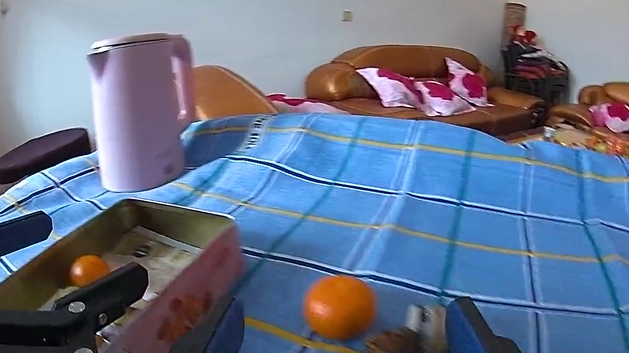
Input: If some code reports x(the small orange at pixel [340, 307]) < x(the pink kettle) for this photo, which way across the image, right or left, does its x-axis run?
Output: Left.
Input: If this image were projected onto a thin translucent screen, which side of the small orange at pixel [340, 307] would the pink kettle seem to be on, right or left, to someone standing behind the screen?
Output: Right.
Input: In a camera coordinate system whose z axis points into the scene, would the small orange at pixel [340, 307] sit at a higher z than the pink kettle?
Output: No.
Input: If the arm drove the camera straight at either of the small orange at pixel [340, 307] or the pink kettle at the same speed, which would leave less time to stop before impact?
Output: The small orange.
